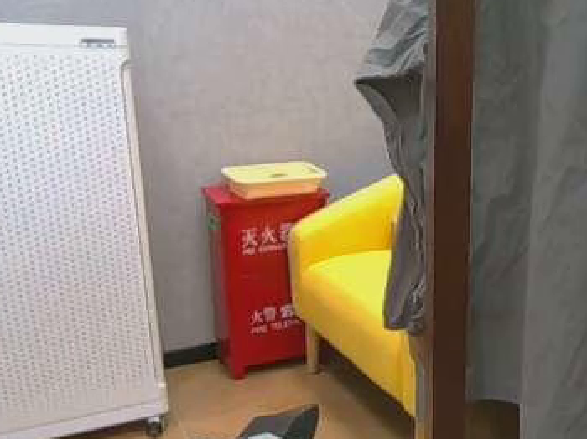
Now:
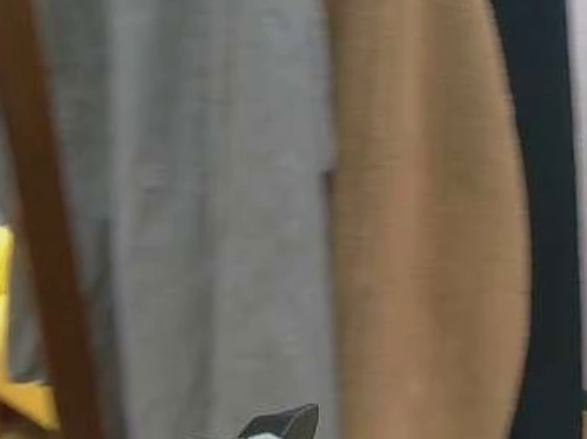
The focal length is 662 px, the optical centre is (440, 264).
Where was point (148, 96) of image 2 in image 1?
[578, 92]
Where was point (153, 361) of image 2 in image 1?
[550, 307]
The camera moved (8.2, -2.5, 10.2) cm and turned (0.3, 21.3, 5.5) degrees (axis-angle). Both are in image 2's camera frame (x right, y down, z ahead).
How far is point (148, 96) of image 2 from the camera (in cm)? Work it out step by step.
Match in image 1: (578, 92)
Lens distortion: small
Corrected for the turn = (578, 92) rotated by (-0.3, -21.3, -5.5) degrees = (312, 96)
Disparity in x = 312 - 148 = 164 px
Pixels from centre = 312 - 440 = -128 px
Depth = (focal length * move right - pixels from centre * move ahead) / disparity = (662 * 8.2 - (-128) * 10.2) / 164 = (5428.4 - (-1305.6)) / 164 = 6734 / 164 = 41.1 cm
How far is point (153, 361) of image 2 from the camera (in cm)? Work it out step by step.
Match in image 1: (550, 307)
Lens distortion: small
Corrected for the turn = (550, 307) rotated by (-0.3, -21.3, -5.5) degrees = (305, 312)
Disparity in x = 305 - 153 = 152 px
Pixels from centre = 305 - 440 = -135 px
Depth = (focal length * move right - pixels from centre * move ahead) / disparity = (662 * 8.2 - (-135) * 10.2) / 152 = (5428.4 - (-1377)) / 152 = 6805.4 / 152 = 44.8 cm
